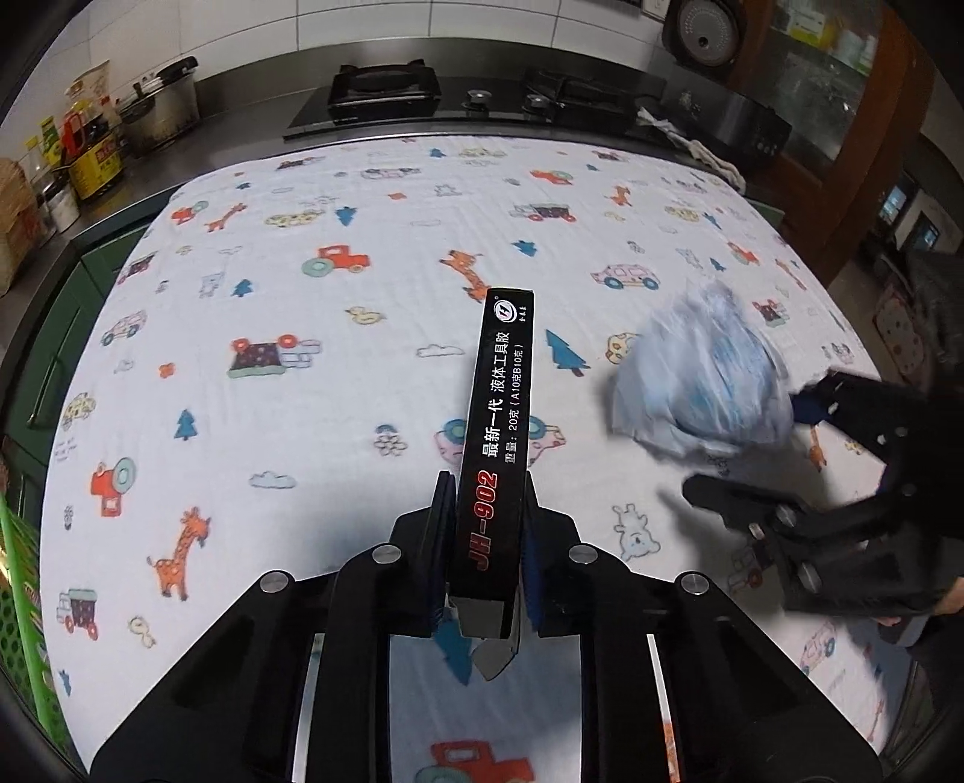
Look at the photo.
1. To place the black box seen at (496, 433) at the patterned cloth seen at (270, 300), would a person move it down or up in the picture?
up
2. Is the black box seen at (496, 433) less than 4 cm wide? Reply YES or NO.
YES.
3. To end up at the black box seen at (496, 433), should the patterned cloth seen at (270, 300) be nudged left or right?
right
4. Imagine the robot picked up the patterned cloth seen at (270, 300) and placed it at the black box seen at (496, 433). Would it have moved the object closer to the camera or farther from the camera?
closer
